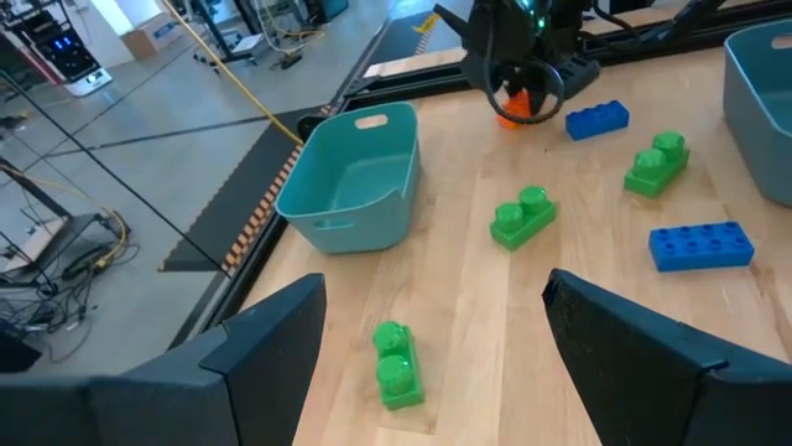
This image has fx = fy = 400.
**Are the gripper fingertips closer than 10 centimetres to the green two-stud block located at <400, 383>?
Options: No | Yes**
No

